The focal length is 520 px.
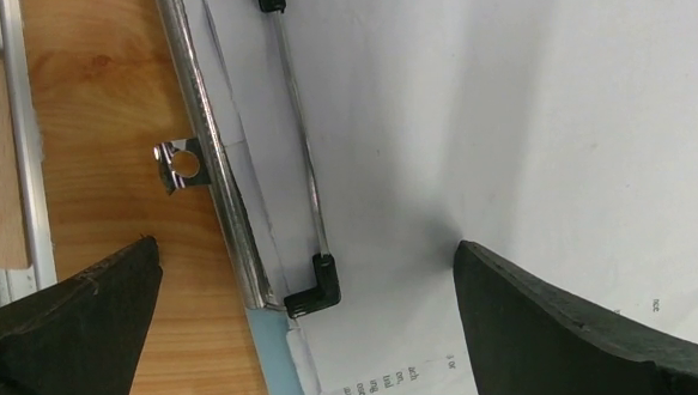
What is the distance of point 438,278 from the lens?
160mm

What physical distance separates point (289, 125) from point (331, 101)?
1.3 cm

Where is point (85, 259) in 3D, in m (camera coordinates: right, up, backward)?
(-0.078, -0.018, -0.147)

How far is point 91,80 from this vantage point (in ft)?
0.418

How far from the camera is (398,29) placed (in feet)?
0.434

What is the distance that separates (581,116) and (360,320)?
87mm

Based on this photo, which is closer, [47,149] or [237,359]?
[47,149]

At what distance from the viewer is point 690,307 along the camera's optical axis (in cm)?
18.1

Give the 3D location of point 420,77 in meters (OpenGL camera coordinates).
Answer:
(0.019, 0.032, -0.137)

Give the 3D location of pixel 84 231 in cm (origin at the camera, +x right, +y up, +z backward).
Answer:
(-7.6, -1.0, -14.3)

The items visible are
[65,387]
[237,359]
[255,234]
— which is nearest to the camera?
[65,387]

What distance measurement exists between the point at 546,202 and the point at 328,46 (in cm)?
8.0

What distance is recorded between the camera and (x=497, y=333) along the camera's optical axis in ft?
0.386

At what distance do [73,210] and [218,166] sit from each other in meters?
0.045

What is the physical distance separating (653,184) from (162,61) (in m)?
0.147

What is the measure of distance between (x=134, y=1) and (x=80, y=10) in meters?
0.013

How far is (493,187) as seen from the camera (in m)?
0.153

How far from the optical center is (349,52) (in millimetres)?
131

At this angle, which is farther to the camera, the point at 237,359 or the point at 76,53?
the point at 237,359

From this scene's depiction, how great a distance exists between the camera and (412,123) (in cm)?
14.1

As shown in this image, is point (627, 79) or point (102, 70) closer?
point (102, 70)

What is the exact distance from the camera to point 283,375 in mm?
169

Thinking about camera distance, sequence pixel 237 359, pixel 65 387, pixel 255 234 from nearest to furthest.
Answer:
pixel 65 387 → pixel 255 234 → pixel 237 359
